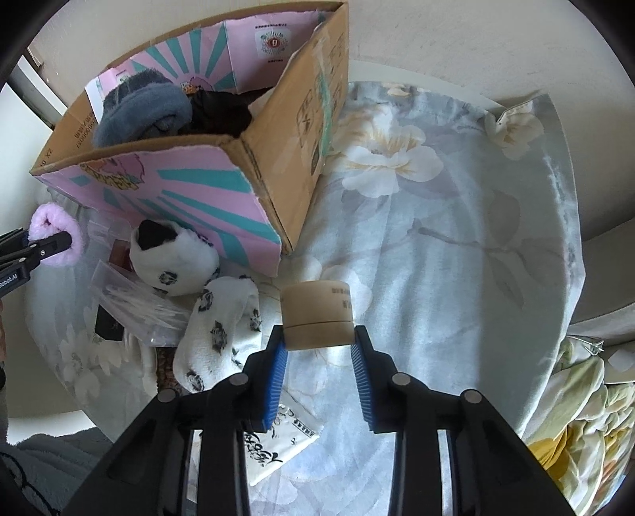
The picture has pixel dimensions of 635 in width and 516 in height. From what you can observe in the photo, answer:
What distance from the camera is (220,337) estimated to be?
0.129 meters

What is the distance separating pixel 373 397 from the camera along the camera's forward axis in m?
0.067

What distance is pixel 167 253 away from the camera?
0.457 feet

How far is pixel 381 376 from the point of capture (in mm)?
76

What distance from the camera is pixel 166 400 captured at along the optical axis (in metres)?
0.057

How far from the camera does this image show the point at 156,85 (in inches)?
5.52

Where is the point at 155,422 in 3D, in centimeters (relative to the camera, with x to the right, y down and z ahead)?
(-4.7, 4.6, 4.9)

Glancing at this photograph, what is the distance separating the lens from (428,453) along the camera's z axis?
4.0 centimetres

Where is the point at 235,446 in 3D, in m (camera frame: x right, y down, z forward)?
(-0.019, 0.045, 0.045)

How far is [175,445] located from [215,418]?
0.016 meters

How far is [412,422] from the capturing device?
5.1 centimetres

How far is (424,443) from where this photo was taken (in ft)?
0.142

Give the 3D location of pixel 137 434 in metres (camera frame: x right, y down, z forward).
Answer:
(-0.050, 0.048, 0.042)
